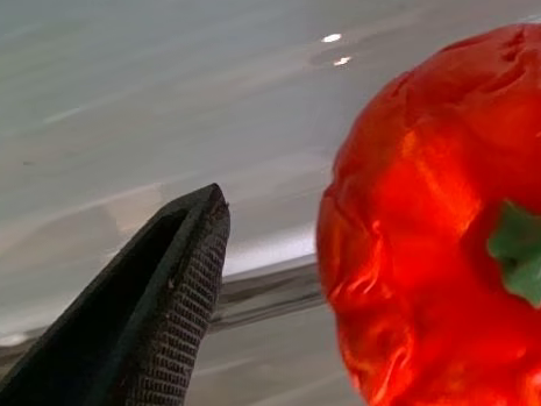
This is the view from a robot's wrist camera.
Out of the point at (457, 1) and the point at (315, 393), which is closer in? Answer in a sentence.

The point at (457, 1) is closer.

I want to know how far the point at (54, 298) is from the camera. Report lengths in metres. Answer in a sentence.

I'd estimate 0.221 m.

Work out how far the point at (177, 165) is from the camera's viewpoint. Report lengths in metres. Tell me briefly.

Maybe 0.205 m.

Say the depth of the point at (315, 157). Report lengths in metres. Tell me briefly.

Estimated at 0.194 m.

Taking depth into account, what's the distance between the point at (54, 298) and the point at (315, 393) in metres? Tell me briefly.

Roughly 0.075 m in a straight line.

